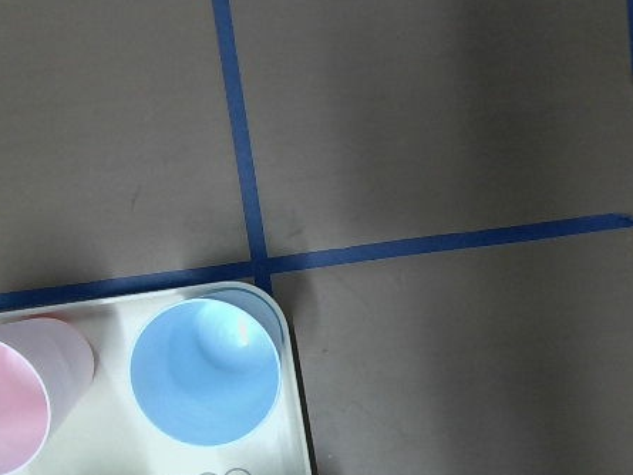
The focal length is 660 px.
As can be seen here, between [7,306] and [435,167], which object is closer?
[435,167]

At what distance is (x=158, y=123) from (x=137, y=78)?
0.028 metres

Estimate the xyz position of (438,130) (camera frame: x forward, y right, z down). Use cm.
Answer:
(39.2, 7.3, -6.4)

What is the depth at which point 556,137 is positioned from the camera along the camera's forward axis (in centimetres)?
38.8

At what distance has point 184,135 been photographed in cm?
40.2

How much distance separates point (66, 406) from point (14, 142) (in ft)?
0.530

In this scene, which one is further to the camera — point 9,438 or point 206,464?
point 206,464

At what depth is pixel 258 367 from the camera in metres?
0.409

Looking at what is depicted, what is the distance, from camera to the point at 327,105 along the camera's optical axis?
39.5 cm

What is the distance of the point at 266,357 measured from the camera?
40.8 cm

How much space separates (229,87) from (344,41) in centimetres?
7.3

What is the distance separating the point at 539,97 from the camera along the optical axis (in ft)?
1.267

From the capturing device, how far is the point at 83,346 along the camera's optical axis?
1.326 ft

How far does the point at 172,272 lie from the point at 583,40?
0.925 feet

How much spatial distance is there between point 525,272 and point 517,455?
0.118m

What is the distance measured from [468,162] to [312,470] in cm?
21.8

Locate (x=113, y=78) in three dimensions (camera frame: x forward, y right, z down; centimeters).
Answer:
(40.1, -12.0, -9.4)

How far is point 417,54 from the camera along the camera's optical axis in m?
0.388

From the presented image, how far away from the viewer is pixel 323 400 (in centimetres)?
41.5

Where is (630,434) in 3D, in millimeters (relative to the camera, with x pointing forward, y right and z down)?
(403, 199, 125)

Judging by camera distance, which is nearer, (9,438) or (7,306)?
(9,438)
